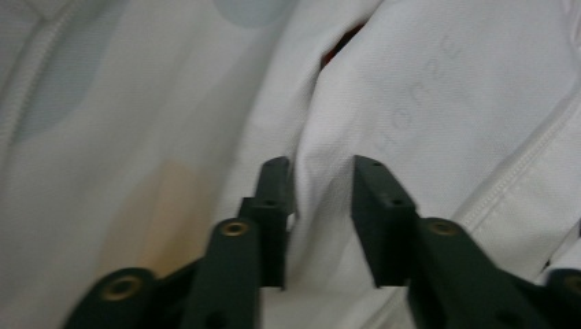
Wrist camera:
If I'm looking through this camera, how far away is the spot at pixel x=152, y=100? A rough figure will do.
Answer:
About 138 millimeters
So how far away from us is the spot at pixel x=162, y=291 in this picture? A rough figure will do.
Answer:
About 60 millimeters
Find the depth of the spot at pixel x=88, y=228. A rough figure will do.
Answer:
About 126 millimeters
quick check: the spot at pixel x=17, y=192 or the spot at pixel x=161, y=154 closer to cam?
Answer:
The spot at pixel x=17, y=192
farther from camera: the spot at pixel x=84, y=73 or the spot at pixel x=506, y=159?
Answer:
The spot at pixel x=506, y=159
